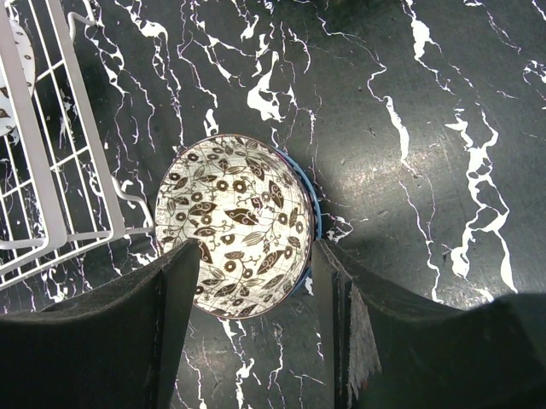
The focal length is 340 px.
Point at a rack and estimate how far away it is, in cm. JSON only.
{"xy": [78, 215], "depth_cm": 35.2}
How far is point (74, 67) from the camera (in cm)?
28.7
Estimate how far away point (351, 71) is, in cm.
25.5
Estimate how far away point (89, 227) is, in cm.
34.7
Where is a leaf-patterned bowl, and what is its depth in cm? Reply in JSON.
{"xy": [230, 195], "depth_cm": 25.8}
